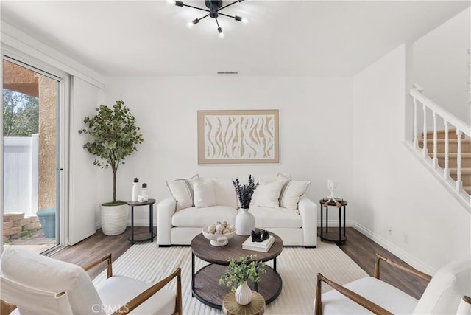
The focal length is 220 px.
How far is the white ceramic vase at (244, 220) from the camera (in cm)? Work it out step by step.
Edge pixels: (244, 208), (244, 235)
Physical size ≈ 28.8 cm
Size in pixels = 235 - 208 = 27 px
Depth = focal length × physical size / size in pixels = 220 × 28.8 / 27 = 234.7 cm
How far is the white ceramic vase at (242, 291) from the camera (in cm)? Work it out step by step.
Edge pixels: (243, 281), (243, 305)
Physical size ≈ 15.5 cm
Size in pixels = 305 - 281 = 24 px
Depth = focal length × physical size / size in pixels = 220 × 15.5 / 24 = 142.1 cm
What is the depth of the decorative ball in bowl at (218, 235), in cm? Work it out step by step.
Edge pixels: (201, 233), (235, 233)
Physical size ≈ 32.8 cm
Size in pixels = 235 - 201 = 34 px
Depth = focal length × physical size / size in pixels = 220 × 32.8 / 34 = 212.2 cm
